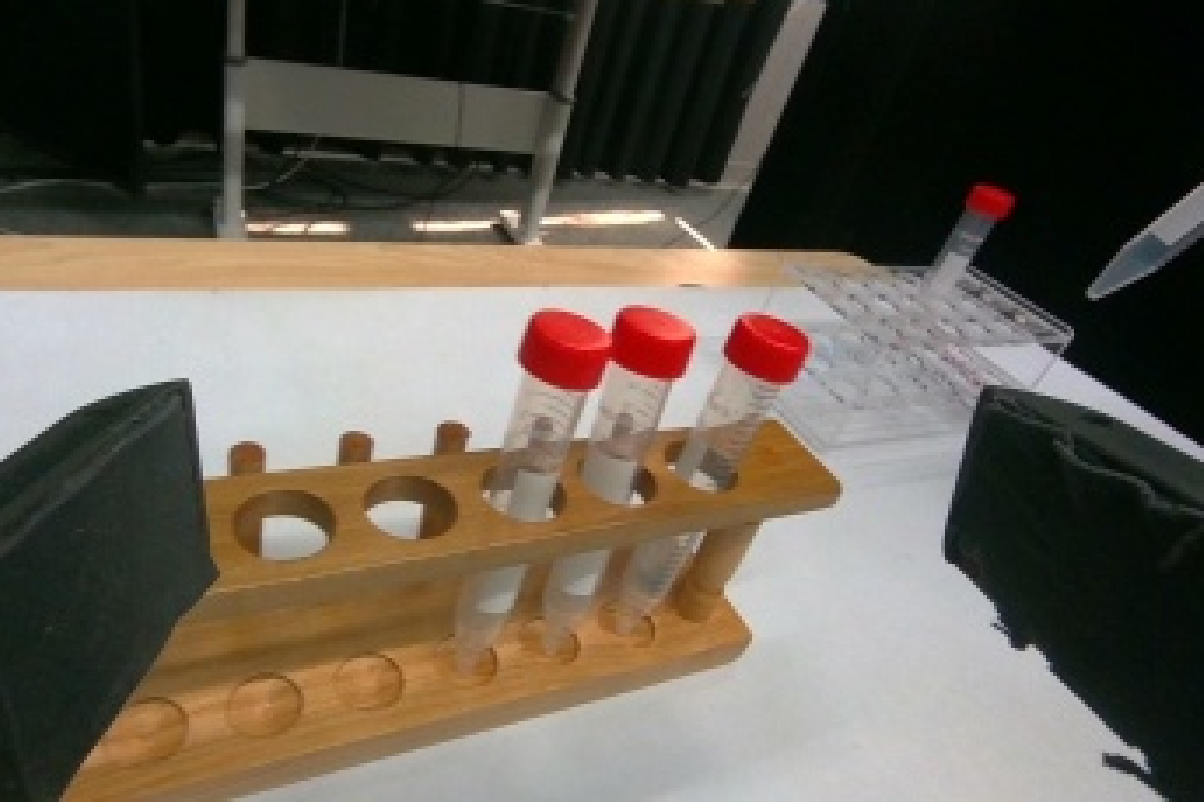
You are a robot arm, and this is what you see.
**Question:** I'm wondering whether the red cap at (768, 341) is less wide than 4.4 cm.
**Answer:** Yes

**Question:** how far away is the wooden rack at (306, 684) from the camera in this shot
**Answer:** About 22 cm

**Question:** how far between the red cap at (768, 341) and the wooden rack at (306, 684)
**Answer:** About 16 cm

